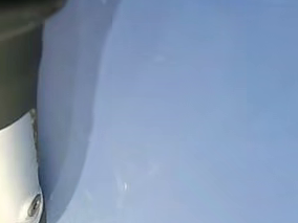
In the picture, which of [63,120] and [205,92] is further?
[205,92]

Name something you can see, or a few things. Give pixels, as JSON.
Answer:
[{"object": "blue cover", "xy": [249, 121]}]

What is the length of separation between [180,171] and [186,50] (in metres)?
0.064

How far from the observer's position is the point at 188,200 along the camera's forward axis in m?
0.189

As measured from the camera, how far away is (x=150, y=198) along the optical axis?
18.0 cm

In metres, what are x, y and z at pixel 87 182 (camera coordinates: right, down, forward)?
(-0.031, 0.036, 0.168)

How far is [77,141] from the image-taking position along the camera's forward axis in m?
0.165

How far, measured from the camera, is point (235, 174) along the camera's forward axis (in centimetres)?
19.6

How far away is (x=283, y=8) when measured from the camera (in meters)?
0.183

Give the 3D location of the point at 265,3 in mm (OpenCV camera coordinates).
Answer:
(60, -57, 180)

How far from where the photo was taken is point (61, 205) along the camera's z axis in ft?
0.548

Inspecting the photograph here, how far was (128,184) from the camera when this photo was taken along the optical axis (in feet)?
0.571

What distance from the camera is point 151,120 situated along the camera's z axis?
17.6 cm

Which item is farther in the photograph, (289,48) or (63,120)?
(289,48)

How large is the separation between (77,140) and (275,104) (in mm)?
108

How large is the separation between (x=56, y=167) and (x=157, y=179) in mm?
52

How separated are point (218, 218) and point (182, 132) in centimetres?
5.0
